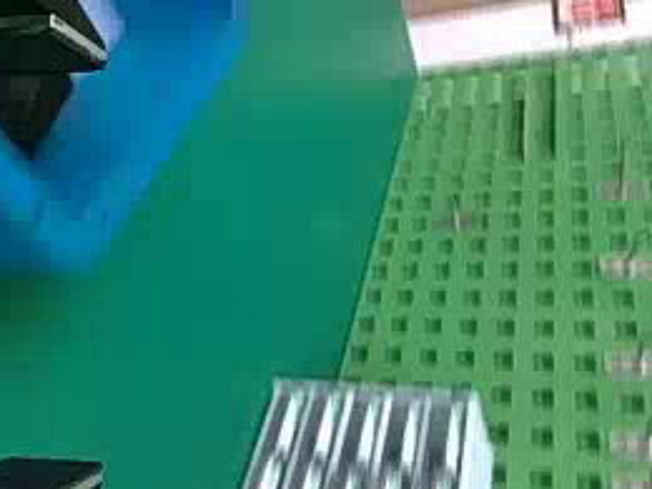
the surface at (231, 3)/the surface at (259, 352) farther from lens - the surface at (259, 352)
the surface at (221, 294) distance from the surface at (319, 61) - 378 millimetres
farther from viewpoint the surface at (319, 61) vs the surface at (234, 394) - the surface at (319, 61)
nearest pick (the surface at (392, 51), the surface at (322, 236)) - the surface at (322, 236)
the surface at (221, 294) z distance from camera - 513 millimetres
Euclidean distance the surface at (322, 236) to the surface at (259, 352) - 203 millimetres
